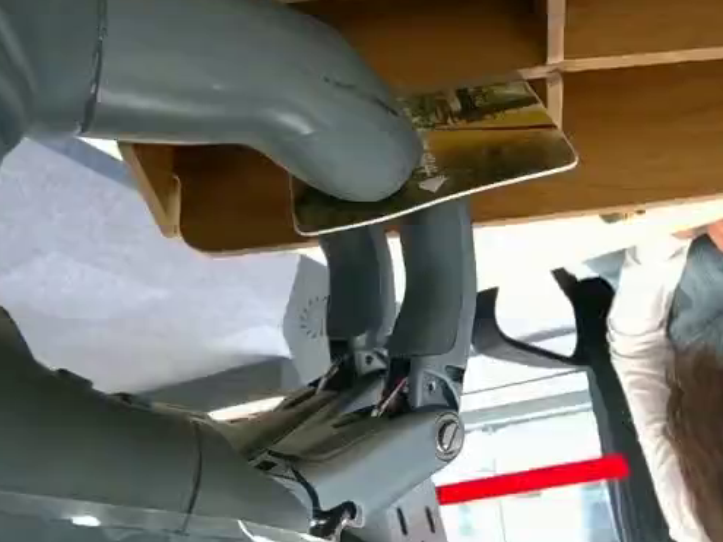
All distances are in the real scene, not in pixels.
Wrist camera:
The distance of point (x=717, y=140) from point (x=624, y=161) is about 25 millimetres.
In camera coordinates, point (x=181, y=215) has a depth of 158 millimetres.
The camera is separated from point (x=624, y=161) by 155 millimetres.
